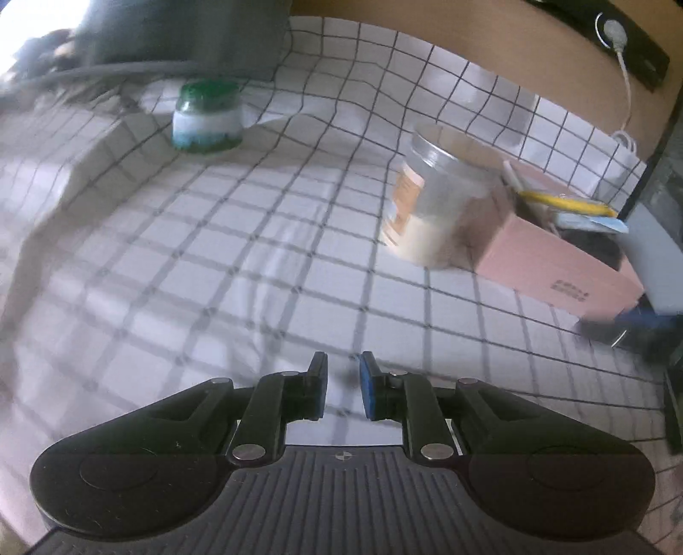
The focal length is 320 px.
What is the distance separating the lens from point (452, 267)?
0.879ft

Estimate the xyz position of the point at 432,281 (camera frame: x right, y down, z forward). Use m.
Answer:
(0.072, 0.000, 0.251)

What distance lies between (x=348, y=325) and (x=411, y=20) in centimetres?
40.3

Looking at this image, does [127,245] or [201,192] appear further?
[201,192]

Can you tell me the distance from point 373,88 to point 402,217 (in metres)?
0.236

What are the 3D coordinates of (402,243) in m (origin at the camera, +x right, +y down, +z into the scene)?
(0.047, -0.030, 0.251)

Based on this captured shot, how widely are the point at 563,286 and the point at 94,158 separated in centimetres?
47.1

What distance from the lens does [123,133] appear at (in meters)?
0.255

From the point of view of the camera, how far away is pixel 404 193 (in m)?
0.230

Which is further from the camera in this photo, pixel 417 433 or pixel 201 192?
pixel 201 192

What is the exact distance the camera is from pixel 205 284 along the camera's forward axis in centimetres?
19.9

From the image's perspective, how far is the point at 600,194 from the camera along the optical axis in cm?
36.4

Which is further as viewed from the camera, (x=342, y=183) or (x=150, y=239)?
(x=342, y=183)

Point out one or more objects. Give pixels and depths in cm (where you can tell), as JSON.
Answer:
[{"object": "checked cloth", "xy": [265, 265], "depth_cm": 22.2}, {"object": "white cable", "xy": [626, 73]}, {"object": "green-lidded jar", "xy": [208, 115], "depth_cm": 26.1}, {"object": "box", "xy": [555, 265], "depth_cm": 23.8}, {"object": "orange label", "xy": [406, 194], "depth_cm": 22.8}]

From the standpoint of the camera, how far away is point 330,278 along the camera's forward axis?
0.228 meters

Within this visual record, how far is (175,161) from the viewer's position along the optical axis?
0.297 meters

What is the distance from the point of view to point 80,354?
0.138 meters

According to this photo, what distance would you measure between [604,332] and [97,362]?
442 mm
